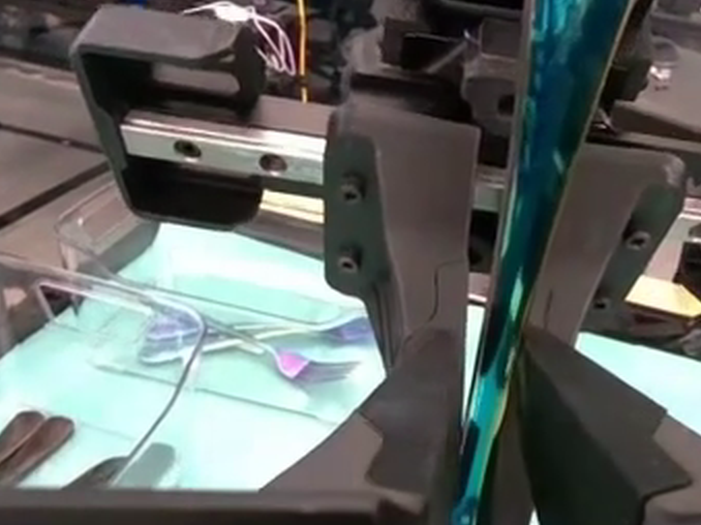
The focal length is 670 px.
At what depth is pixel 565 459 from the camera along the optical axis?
7.7cm

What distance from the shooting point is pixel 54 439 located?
440 mm

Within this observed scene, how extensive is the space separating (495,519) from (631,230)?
0.226ft

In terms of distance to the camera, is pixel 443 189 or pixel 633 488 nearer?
pixel 633 488

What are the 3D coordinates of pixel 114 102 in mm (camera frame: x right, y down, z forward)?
(-54, -37, 160)

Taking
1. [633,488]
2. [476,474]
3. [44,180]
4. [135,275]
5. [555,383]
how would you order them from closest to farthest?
1. [633,488]
2. [555,383]
3. [476,474]
4. [135,275]
5. [44,180]

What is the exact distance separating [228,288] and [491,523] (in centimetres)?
52.1

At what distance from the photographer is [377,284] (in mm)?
161

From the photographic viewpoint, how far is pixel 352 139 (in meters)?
0.136

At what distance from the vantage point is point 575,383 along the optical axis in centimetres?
8.1

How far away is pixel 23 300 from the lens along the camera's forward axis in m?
0.529

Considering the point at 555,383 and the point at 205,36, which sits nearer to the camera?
the point at 555,383

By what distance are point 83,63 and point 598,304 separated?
0.125 metres

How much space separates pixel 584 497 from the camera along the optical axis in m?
0.072

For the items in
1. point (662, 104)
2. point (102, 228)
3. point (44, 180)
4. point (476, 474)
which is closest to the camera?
point (476, 474)

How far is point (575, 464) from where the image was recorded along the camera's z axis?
74 millimetres

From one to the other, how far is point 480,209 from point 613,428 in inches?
3.81

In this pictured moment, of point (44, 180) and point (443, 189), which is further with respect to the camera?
point (44, 180)

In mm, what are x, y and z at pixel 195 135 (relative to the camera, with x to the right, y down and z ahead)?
(-36, -30, 161)

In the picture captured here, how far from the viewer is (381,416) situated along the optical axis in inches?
2.90

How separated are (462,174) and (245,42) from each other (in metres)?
0.056

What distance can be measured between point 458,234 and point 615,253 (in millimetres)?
38

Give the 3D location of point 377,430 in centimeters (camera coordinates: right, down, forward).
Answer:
(0.3, 1.7, 7.0)
